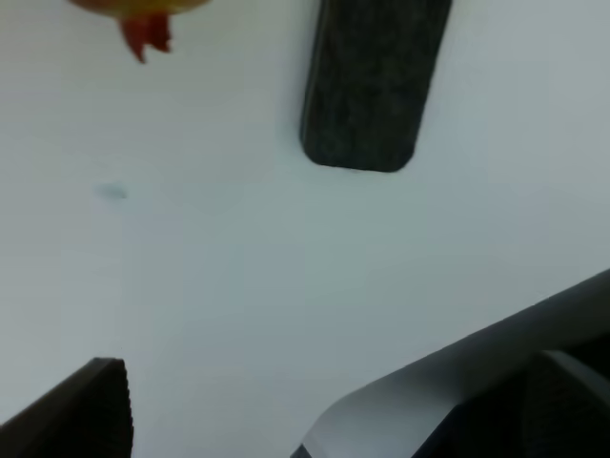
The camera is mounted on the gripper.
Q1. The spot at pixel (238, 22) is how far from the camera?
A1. Around 9.8 inches.

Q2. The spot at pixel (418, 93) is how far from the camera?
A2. Around 10.0 inches.

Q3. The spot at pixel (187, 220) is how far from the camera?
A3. Around 11.3 inches.

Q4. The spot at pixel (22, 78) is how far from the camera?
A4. Around 9.8 inches.

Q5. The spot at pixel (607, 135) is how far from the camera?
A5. Around 11.5 inches.

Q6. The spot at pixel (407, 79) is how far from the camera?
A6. Around 9.9 inches.

